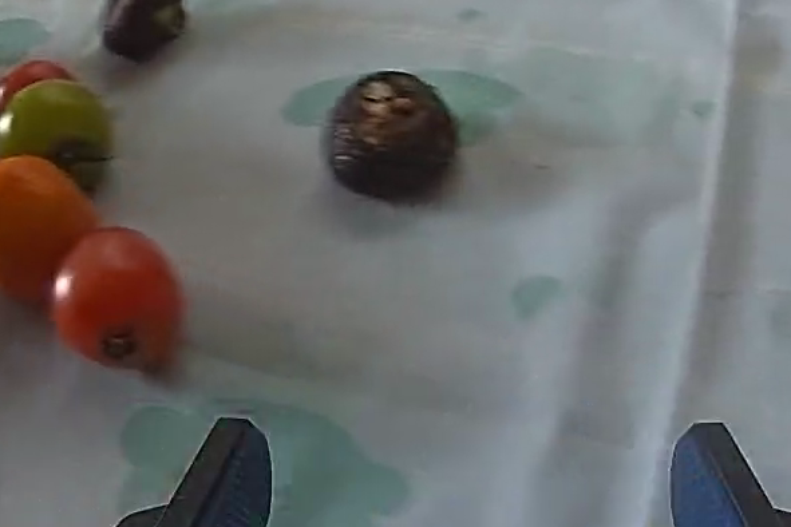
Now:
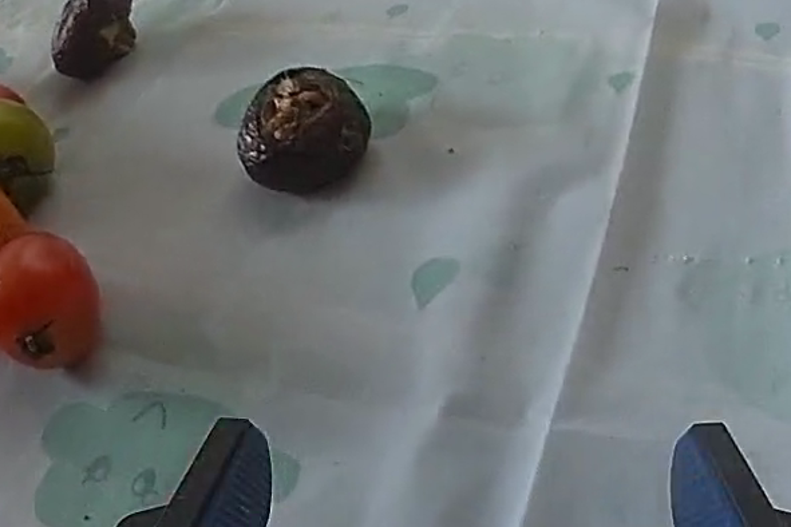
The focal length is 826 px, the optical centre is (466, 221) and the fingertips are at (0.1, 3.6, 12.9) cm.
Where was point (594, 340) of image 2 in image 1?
[698, 364]
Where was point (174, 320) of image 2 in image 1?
[264, 325]
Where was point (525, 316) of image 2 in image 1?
[627, 337]
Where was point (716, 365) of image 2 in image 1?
out of view
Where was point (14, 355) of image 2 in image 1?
[89, 353]
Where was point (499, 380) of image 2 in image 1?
[607, 400]
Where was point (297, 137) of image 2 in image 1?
[392, 144]
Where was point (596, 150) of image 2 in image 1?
[685, 177]
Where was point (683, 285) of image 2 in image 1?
[776, 314]
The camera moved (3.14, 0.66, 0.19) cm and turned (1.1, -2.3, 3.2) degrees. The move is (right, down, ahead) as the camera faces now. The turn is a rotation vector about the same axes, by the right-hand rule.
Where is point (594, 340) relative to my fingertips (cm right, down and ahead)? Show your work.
Match in image 1: (698, 364)
Lens distortion: small
Without the rotation = (698, 364) rotated by (-1.1, 2.3, -3.2) degrees = (743, 368)
Parallax in x = 743 − 594 = 149 px
Pixels from centre = 743 − 466 = 277 px
Depth = (focal length × move right − pixels from centre × move ahead) ÷ parallax = (826 × 3.14 − 277 × 0.19) ÷ 149 = (2593.64 − 52.63) ÷ 149 = 2541.01 ÷ 149 = 17.1 cm
Right of the camera = (x − centre x) × depth ÷ focal length = (594 − 466) × 17.1 ÷ 826 = 2.6 cm
Down from the camera = (y − centre y) × depth ÷ focal length = (340 − 221) × 17.1 ÷ 826 = 2.5 cm
From the fingertips = (right, down, depth) − fingertips = (2.6, 2.5, 17.1) − (0.1, 3.6, 12.9) = (2.5, -1.1, 4.2) cm
Between the fingers? no
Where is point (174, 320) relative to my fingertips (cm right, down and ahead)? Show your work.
Match in image 1: (264, 325)
Lens distortion: small
Without the rotation = (264, 325) rotated by (-1.1, 2.3, -3.2) degrees = (305, 350)
Parallax in x = 305 − 174 = 131 px
Pixels from centre = 305 − 466 = -161 px
Depth = (focal length × move right − pixels from centre × move ahead) ÷ parallax = (826 × 3.14 − (-161) × 0.19) ÷ 131 = (2593.64 − (-30.59)) ÷ 131 = 2624.23 ÷ 131 = 20.0 cm
Right of the camera ≈ -7.4 cm
Down from the camera ≈ 2.5 cm
From the fingertips = (right, down, depth) − fingertips = (-7.4, 2.5, 20.0) − (0.1, 3.6, 12.9) = (-7.5, -1.1, 7.1) cm
Between the fingers? no
